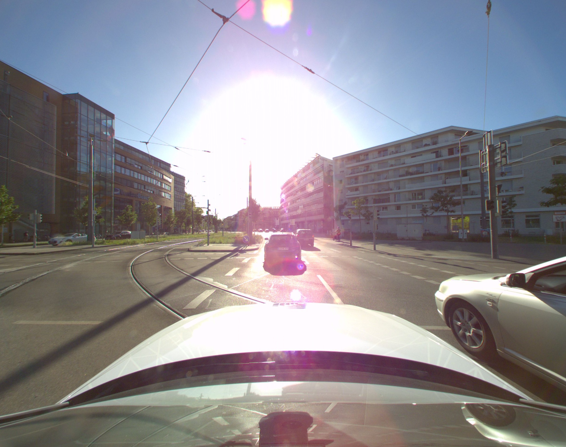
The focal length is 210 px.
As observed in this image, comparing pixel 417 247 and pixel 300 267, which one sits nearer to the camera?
pixel 300 267

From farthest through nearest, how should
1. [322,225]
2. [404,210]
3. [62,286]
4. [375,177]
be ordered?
1. [322,225]
2. [375,177]
3. [404,210]
4. [62,286]

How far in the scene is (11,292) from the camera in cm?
519

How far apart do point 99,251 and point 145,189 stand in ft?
189

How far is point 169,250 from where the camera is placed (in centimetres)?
1808

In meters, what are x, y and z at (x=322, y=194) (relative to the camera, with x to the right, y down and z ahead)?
(10.97, -8.46, 65.40)

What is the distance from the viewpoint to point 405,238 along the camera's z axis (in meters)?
24.4

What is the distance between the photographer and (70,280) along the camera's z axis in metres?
6.65

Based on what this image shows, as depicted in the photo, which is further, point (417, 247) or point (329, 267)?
point (417, 247)

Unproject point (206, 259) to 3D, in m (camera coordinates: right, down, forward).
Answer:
(-4.31, 1.95, 11.34)

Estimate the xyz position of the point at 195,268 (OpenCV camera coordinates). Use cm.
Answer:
(-362, 182, 841)

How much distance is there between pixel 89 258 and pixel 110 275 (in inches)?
312

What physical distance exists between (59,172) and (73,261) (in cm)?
4815

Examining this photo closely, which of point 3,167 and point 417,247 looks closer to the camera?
point 417,247

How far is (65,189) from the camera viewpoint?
43.8 meters

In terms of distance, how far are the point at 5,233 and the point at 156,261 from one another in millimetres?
40572

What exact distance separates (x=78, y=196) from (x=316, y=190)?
5913 cm

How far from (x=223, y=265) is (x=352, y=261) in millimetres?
6186

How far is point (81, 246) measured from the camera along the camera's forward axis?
22442mm

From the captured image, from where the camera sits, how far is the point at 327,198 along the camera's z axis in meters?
64.9

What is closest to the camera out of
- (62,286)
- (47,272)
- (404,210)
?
(62,286)

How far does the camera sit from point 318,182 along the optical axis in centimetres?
6844

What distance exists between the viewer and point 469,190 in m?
40.6
